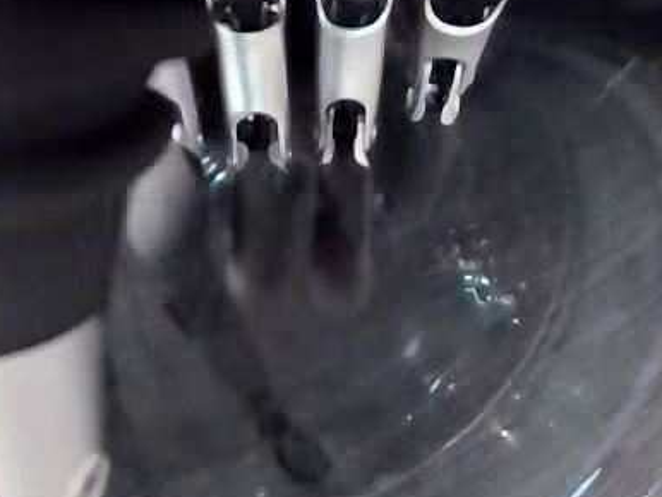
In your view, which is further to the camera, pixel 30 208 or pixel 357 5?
pixel 357 5

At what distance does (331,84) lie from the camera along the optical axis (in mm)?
117

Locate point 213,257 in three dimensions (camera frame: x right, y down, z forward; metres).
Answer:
(-0.037, 0.003, 0.171)

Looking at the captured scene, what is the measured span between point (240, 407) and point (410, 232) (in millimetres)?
87

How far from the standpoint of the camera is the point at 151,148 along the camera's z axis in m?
0.070

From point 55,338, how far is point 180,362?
11.3cm

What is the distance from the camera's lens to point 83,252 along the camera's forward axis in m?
0.070

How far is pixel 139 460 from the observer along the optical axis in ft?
0.623

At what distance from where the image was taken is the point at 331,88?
11.9 cm

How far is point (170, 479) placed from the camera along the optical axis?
7.61 inches

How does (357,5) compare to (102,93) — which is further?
(357,5)

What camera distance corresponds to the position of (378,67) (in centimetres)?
11.8

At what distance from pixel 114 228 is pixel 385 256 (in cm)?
11.5

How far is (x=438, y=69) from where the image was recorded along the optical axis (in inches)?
4.94

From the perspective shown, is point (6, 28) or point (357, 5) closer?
point (6, 28)

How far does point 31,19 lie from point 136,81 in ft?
0.044

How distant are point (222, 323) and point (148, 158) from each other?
116mm

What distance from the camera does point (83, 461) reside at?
8.9 centimetres

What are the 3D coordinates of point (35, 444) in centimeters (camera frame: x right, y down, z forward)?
(-4.4, 2.9, 8.0)

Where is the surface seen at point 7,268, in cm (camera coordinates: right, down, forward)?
(-3.8, 0.2, 6.3)
